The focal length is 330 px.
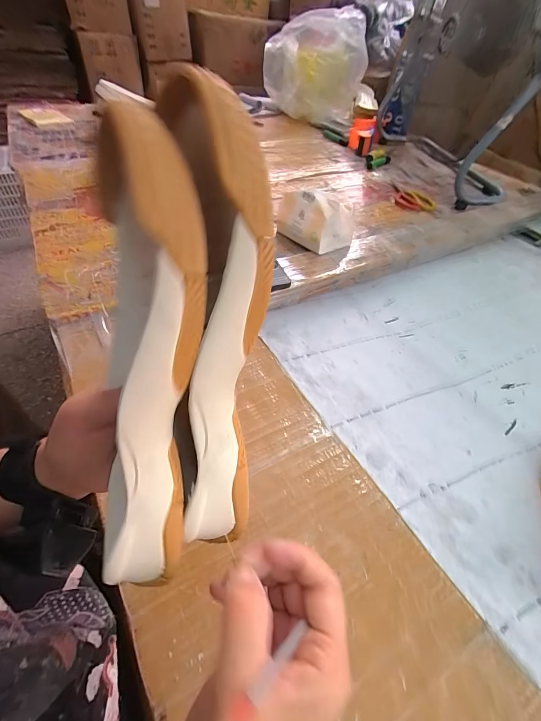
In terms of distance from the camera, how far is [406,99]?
115.7 cm

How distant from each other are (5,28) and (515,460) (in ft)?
8.906

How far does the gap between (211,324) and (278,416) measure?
292mm

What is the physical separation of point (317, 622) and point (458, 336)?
573 mm

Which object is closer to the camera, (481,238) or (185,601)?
(185,601)

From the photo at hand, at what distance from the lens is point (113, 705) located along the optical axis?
0.743 feet

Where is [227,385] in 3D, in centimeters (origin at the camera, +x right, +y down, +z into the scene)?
(-2.0, 1.2, 15.3)

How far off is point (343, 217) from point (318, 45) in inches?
39.08

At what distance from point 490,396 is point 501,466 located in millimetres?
124

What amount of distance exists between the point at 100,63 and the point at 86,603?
2.610 metres

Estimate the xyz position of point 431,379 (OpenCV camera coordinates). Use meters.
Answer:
(0.255, 0.030, 0.525)

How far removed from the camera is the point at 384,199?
2.955ft

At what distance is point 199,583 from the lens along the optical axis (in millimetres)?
292

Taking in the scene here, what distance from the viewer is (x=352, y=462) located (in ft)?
1.235

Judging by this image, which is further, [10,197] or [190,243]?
[10,197]

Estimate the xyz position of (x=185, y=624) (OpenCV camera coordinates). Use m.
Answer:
(-0.071, 0.218, 0.274)

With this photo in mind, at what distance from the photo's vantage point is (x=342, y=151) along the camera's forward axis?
3.821 feet

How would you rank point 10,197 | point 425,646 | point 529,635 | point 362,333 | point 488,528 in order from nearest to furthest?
1. point 425,646
2. point 529,635
3. point 488,528
4. point 362,333
5. point 10,197

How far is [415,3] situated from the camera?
1.803 metres

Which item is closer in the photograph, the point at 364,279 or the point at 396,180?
the point at 364,279

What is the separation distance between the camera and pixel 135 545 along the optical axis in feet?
0.523

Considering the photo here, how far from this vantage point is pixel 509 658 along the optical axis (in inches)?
10.53

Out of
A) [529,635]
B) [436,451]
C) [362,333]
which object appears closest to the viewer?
[529,635]
